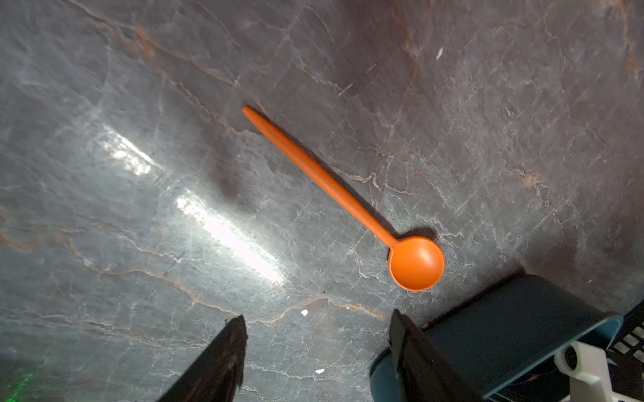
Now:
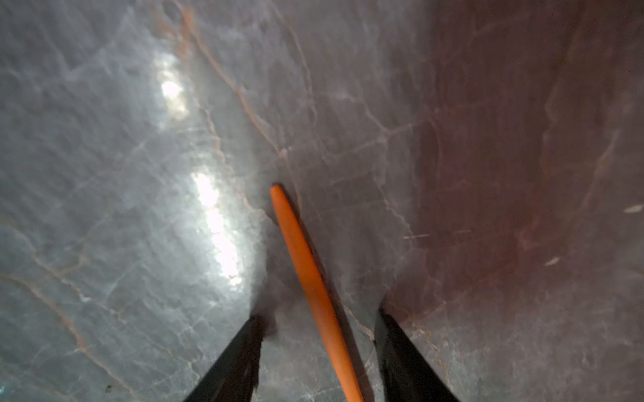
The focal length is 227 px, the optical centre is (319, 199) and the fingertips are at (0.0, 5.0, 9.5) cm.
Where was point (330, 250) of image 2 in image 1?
[301, 132]
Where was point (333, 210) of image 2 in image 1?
[286, 103]
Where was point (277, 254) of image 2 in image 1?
[272, 155]
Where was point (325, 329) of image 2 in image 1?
[332, 191]
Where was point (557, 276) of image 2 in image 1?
[449, 61]
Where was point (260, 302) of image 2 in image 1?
[281, 197]
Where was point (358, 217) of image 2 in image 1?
[304, 98]
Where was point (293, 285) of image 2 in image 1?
[294, 171]
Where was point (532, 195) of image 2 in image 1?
[396, 15]
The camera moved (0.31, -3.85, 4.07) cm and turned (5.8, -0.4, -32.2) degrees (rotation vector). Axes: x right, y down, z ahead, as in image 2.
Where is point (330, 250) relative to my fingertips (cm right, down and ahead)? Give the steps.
Match in image 1: (301, 132)
Lens distortion: small, but non-square pixels can throw off triangulation
Estimated depth ~ 8.2 cm
Right of the camera = (x - centre x) * depth / focal length = (330 - 319) * 8.2 / 227 = 0.4 cm
Down from the camera = (y - centre y) * depth / focal length = (250 - 199) * 8.2 / 227 = 1.8 cm
From the fingertips = (right, down, depth) - fingertips = (0.4, 1.8, 8.2) - (0.0, 5.0, 9.5) = (0.4, -3.2, -1.3) cm
Would closing now pinch that exact spot? no
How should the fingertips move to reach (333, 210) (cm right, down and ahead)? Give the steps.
Match in image 1: (286, 103)
Lens distortion: small, but non-square pixels can throw off triangulation
Estimated depth ~ 7.5 cm
Right of the camera = (x - centre x) * depth / focal length = (333 - 319) * 7.5 / 227 = 0.5 cm
Down from the camera = (y - centre y) * depth / focal length = (210 - 199) * 7.5 / 227 = 0.4 cm
From the fingertips = (right, down, depth) - fingertips = (0.5, 0.4, 7.5) - (0.0, 5.0, 9.5) = (0.5, -4.6, -2.0) cm
Would closing now pinch that exact spot? no
